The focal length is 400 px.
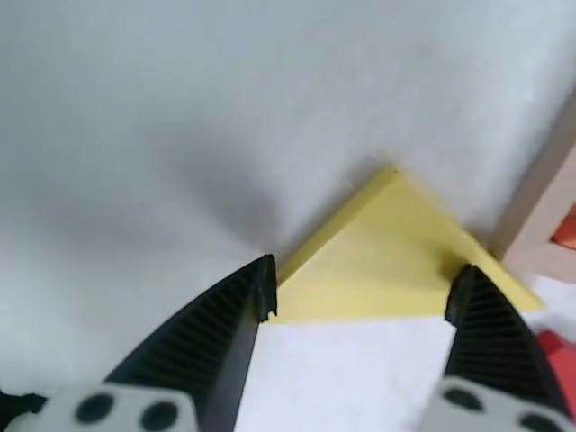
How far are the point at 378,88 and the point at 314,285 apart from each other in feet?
0.191

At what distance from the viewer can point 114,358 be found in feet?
0.458

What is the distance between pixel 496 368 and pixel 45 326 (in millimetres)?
134

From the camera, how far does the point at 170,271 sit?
4.89 inches

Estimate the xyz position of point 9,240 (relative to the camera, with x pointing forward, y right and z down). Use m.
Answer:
(0.121, -0.085, 0.007)

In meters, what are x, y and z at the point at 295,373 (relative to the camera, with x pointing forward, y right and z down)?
(0.141, -0.001, 0.055)

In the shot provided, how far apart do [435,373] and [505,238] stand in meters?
0.057

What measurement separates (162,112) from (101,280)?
0.058 metres

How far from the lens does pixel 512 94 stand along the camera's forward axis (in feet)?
0.329

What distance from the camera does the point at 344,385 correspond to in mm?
144

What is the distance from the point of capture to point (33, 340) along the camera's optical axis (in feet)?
0.449

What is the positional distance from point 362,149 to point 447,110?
0.90 inches

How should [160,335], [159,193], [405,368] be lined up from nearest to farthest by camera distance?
[160,335]
[159,193]
[405,368]

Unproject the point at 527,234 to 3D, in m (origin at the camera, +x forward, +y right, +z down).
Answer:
(0.109, 0.062, 0.005)

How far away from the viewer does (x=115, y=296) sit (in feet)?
0.422

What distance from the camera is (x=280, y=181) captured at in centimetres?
11.1

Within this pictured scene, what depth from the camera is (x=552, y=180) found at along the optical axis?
0.336 ft

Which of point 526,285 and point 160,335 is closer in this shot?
point 160,335

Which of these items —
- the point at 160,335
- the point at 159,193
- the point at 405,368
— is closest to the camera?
the point at 160,335

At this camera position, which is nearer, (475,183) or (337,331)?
(475,183)

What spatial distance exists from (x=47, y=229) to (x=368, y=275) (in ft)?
0.311

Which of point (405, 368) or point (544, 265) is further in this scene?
point (405, 368)

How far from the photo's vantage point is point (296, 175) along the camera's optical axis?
0.110 meters
